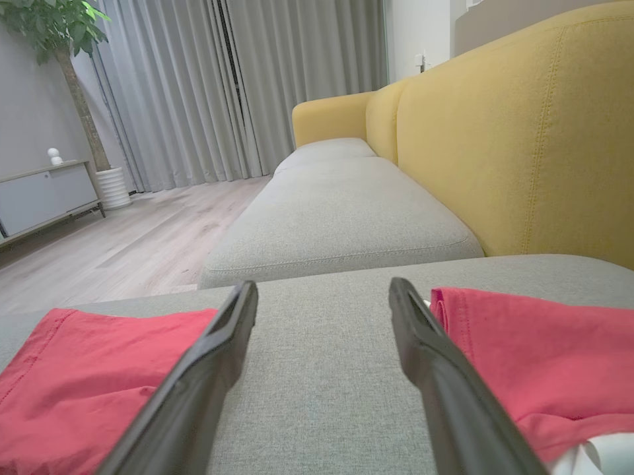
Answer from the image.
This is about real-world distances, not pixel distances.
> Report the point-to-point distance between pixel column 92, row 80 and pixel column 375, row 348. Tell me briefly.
About 13.7ft, straight-line.
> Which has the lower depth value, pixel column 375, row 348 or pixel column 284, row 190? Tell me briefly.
Going with pixel column 375, row 348.
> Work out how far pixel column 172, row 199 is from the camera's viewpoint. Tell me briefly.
I'd estimate 10.2ft.
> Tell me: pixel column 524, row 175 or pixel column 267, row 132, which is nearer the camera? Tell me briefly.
Pixel column 524, row 175, by the look of it.
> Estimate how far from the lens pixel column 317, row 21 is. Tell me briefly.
10.5ft from the camera.
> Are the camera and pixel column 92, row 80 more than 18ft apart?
no
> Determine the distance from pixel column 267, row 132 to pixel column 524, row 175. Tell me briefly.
I'd say 10.8ft.
